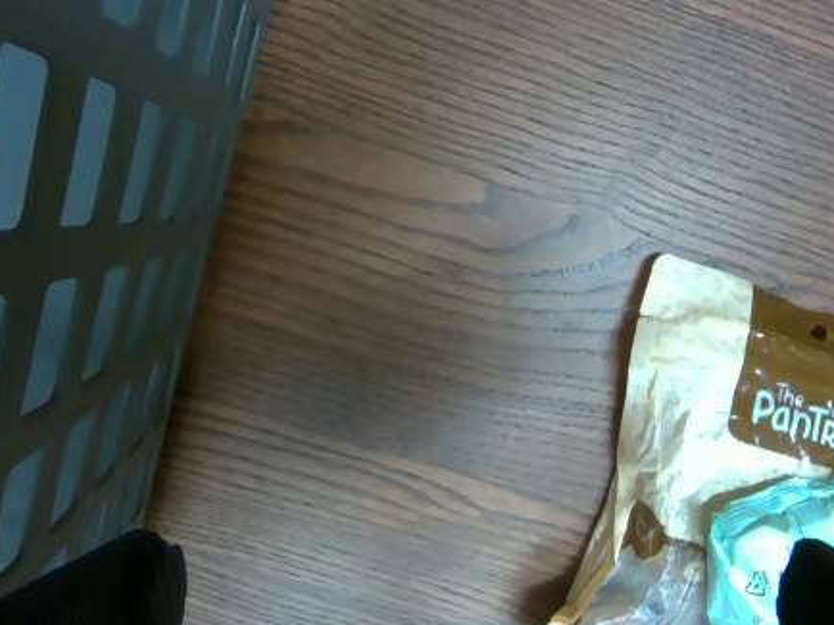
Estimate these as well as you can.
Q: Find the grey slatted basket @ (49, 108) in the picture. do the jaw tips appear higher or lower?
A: Lower.
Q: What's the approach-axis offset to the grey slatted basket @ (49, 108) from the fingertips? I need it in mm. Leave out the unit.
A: 35
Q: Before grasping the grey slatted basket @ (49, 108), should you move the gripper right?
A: No.
